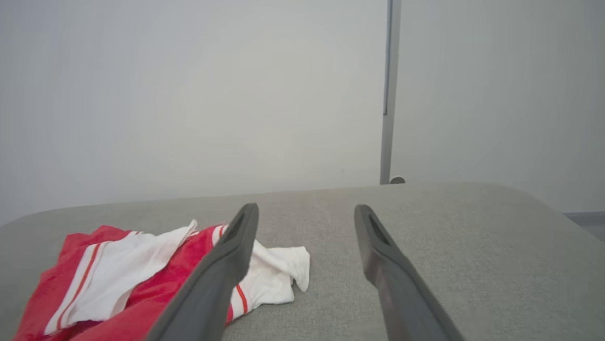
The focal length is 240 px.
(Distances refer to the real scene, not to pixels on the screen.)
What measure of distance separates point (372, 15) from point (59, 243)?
70.5cm

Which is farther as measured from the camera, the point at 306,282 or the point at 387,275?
the point at 306,282

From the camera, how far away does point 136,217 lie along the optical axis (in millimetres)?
419

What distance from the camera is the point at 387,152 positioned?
0.669 meters

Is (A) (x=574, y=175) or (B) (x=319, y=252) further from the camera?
(A) (x=574, y=175)

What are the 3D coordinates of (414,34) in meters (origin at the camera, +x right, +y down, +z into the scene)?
(0.257, -0.312, 0.571)

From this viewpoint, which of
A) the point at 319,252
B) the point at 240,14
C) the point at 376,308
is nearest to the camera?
the point at 376,308

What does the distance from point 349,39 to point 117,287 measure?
1.914ft

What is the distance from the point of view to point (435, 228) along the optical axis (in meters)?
0.307

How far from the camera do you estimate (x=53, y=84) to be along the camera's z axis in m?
0.622

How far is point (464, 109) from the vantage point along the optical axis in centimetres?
62.8

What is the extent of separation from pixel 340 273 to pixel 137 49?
66.5 cm

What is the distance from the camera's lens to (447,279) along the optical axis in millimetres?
232

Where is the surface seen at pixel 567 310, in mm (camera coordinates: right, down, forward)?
(235, 123, 191)

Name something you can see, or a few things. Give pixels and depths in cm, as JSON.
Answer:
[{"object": "garment", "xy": [111, 272], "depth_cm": 24.1}]

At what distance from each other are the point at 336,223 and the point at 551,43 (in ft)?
2.266

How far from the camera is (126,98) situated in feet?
2.052

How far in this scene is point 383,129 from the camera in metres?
0.623
